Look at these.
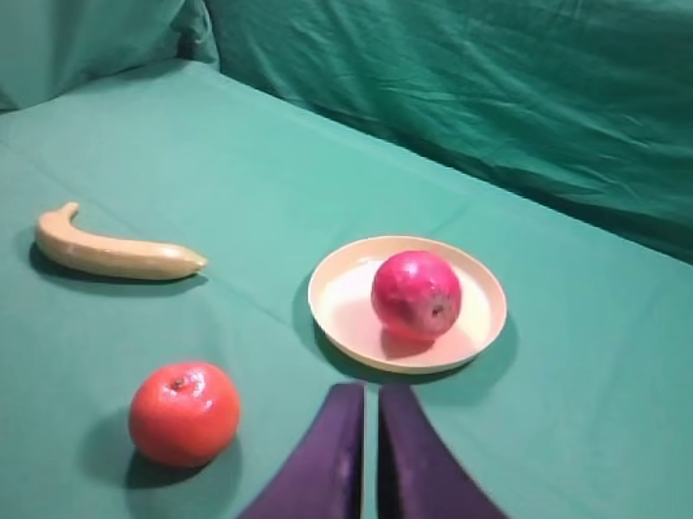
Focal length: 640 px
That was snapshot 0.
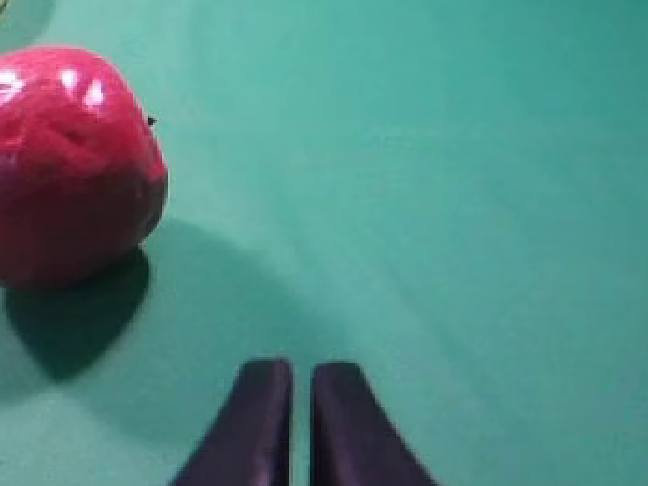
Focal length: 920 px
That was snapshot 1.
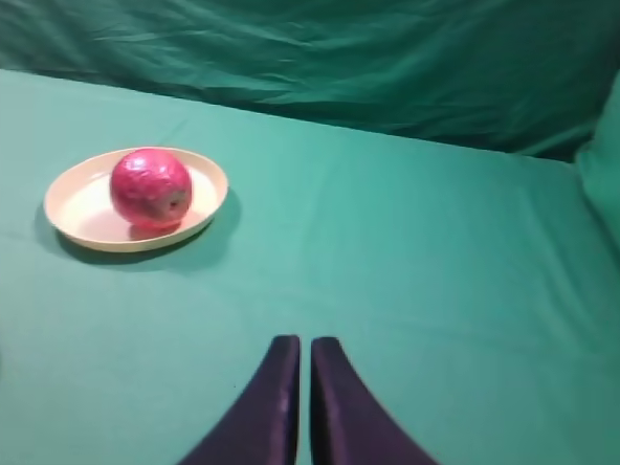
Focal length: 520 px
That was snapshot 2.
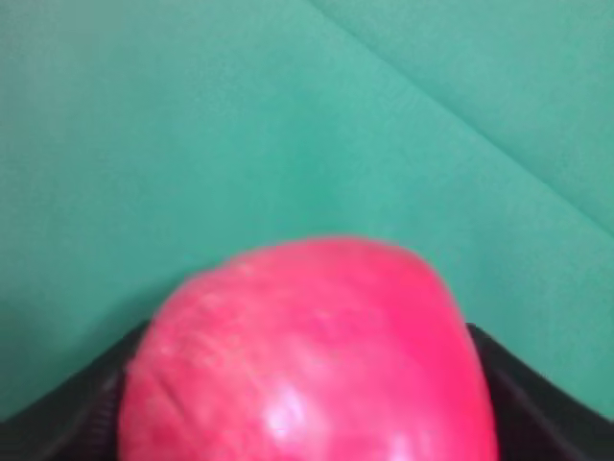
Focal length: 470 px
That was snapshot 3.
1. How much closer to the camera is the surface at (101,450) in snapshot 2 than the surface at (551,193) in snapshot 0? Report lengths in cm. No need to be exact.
45 centimeters.
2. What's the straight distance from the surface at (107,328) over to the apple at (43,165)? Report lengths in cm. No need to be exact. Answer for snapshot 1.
7 centimeters.
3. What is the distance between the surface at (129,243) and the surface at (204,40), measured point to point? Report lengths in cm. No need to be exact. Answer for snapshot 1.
18 centimeters.
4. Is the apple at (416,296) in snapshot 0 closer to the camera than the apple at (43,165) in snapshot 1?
No.
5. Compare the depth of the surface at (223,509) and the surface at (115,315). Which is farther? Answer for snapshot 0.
The surface at (115,315).
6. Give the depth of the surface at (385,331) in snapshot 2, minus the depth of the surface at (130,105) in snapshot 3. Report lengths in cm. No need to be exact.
31 centimeters.
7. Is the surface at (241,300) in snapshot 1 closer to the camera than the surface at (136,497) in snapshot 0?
Yes.
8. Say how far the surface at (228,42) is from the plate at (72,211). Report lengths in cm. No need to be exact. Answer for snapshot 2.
36 centimeters.
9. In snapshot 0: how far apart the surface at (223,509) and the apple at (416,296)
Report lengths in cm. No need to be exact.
21 centimeters.
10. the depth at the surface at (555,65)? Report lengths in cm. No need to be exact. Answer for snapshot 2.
67 centimeters.
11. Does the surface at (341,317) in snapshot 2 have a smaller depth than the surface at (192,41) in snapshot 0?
Yes.
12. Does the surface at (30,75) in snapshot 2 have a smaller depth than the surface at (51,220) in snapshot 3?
No.
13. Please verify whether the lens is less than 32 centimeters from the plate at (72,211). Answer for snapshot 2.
No.
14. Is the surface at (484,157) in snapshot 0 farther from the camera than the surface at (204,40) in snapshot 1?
Yes.
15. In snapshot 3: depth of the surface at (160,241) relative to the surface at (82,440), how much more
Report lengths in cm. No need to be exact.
3 centimeters.
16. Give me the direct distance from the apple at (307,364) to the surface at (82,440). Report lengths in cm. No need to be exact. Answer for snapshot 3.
5 centimeters.
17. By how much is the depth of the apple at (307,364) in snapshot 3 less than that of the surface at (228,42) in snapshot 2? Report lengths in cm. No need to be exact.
67 centimeters.
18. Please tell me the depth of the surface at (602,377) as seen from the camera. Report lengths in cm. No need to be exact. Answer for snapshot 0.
56 centimeters.
